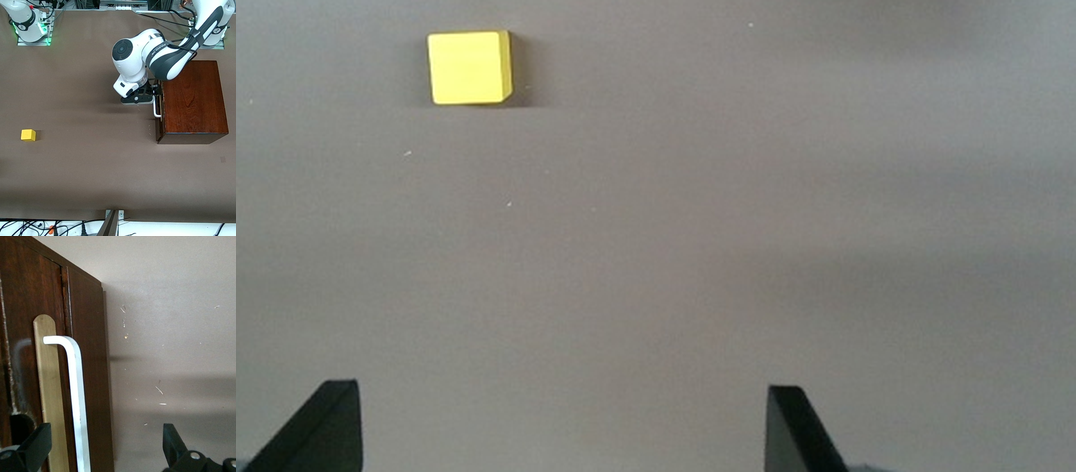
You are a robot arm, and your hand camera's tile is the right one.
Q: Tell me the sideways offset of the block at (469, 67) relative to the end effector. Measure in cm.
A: 8.8 centimetres to the left.
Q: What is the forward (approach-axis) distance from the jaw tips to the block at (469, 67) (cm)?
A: Approximately 33.0 centimetres.
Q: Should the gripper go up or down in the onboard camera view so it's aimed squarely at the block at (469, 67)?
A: Up.
